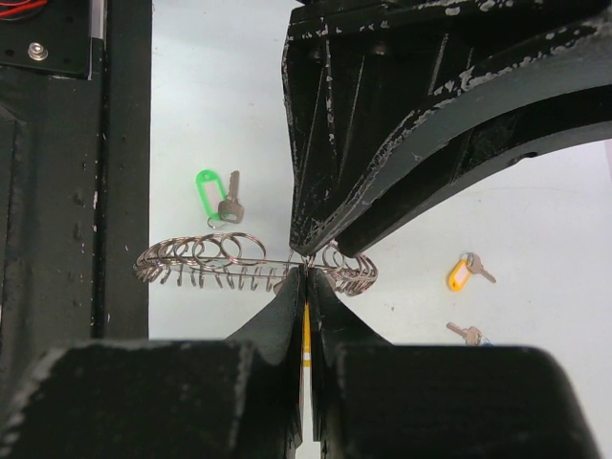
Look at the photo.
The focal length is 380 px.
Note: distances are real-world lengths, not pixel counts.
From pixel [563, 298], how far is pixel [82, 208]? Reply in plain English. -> 595 mm
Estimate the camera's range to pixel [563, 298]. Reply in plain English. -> I'd say 518 mm.
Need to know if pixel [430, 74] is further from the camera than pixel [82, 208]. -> no
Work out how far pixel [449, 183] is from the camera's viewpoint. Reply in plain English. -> I'd say 121 mm.
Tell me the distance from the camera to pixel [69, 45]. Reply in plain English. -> 322 mm.
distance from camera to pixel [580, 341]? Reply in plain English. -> 517 mm.
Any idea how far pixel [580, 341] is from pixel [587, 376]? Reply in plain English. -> It comes to 46 mm.
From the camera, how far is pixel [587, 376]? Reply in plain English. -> Depth: 512 mm.
